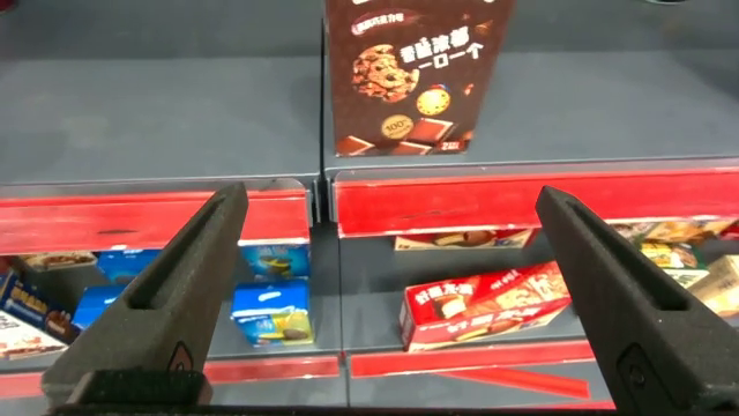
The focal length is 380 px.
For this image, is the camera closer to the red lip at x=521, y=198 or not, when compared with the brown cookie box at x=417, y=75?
No
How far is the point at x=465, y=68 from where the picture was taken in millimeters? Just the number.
204
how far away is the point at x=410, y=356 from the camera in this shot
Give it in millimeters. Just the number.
589
